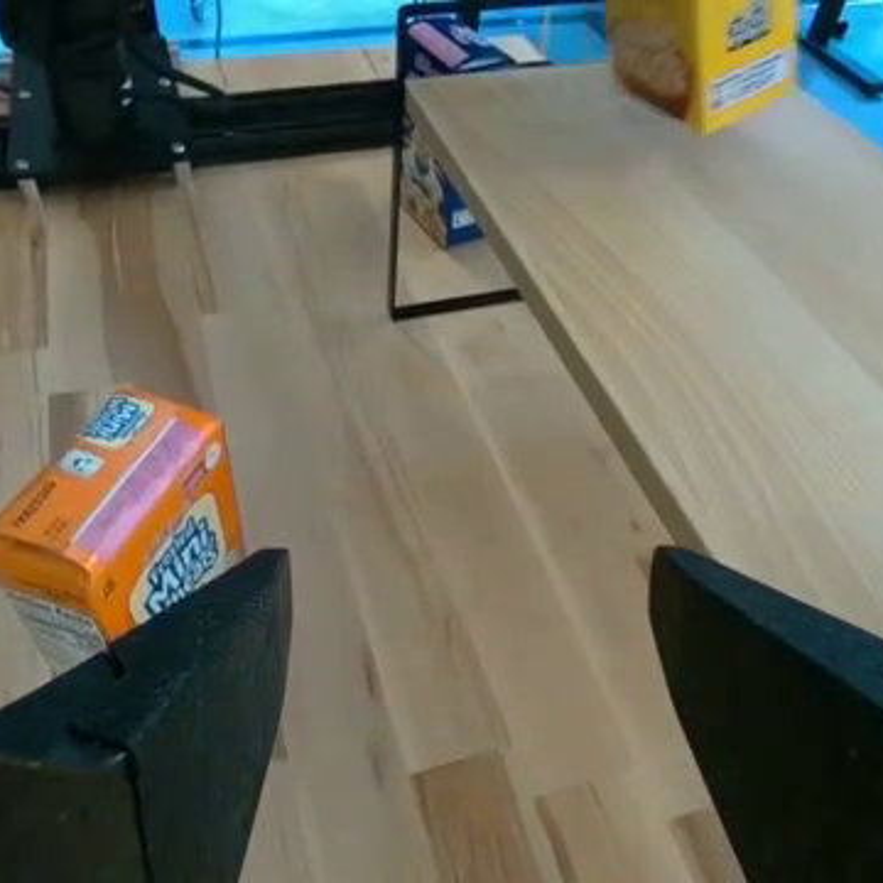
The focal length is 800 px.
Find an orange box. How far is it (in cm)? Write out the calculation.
Pixel: (109, 531)
Edges: (4, 588), (226, 444)
Apparent size = √((226 − 4)² + (588 − 444)²) = 265 px
Actual size ≈ 8.2 cm
Distance = focal length × actual size / apparent size = 800 × 8.2 / 265 = 24.8 cm
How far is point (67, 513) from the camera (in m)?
0.234
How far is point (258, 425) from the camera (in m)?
0.431
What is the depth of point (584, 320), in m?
0.272
